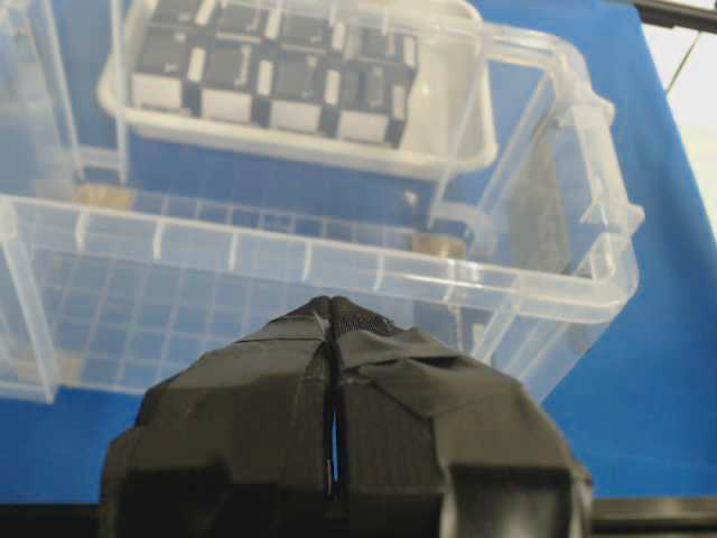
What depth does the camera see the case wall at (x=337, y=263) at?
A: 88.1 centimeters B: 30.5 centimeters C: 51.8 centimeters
B

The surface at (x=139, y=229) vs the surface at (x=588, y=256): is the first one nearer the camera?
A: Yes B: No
A

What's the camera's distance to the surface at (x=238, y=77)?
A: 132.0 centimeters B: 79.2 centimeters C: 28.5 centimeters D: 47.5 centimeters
D

